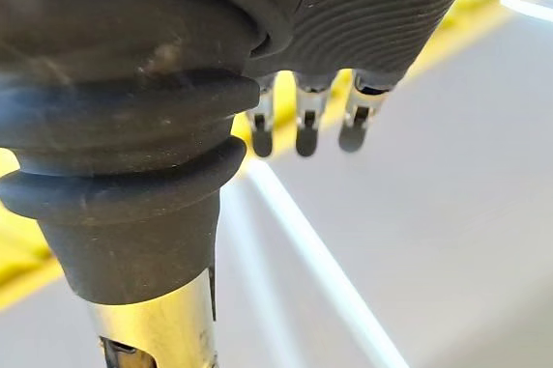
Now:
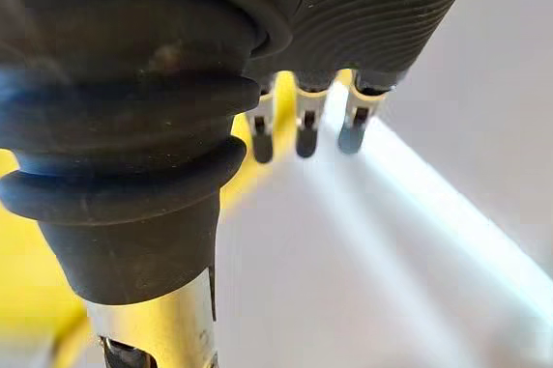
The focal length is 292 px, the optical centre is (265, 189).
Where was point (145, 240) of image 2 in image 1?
on the gripper
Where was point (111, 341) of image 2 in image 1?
on the gripper
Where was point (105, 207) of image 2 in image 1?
on the gripper
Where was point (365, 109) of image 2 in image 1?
on the gripper
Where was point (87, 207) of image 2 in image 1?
on the gripper
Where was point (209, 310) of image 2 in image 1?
on the gripper
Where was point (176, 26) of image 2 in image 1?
on the gripper
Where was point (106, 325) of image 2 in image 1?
on the gripper
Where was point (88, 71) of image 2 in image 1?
on the gripper
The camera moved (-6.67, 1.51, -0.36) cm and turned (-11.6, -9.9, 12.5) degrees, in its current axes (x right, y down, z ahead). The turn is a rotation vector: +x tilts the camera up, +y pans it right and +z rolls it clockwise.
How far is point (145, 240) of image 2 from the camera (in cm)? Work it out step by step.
In image 1: it moves with the camera, so can't triangulate
Depth ≈ 6.7 cm
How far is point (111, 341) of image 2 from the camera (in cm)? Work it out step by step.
In image 1: it moves with the camera, so can't triangulate
Depth ≈ 8.2 cm
